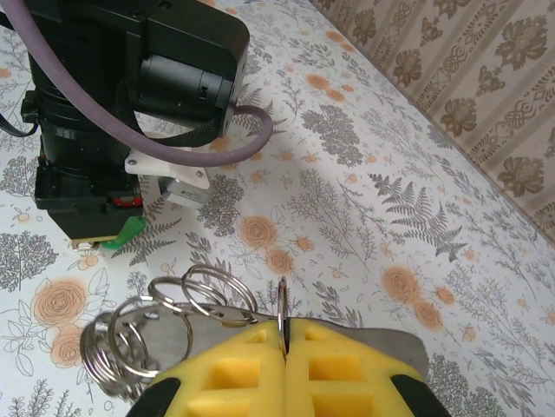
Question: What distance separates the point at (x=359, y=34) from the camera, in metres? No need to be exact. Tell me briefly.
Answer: The camera is separated from the point at (x=359, y=34) by 0.72 m.

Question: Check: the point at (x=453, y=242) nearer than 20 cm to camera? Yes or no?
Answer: No

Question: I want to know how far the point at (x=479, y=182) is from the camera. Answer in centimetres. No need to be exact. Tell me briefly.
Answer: From the viewpoint of this photo, the point at (x=479, y=182) is 53 cm away.

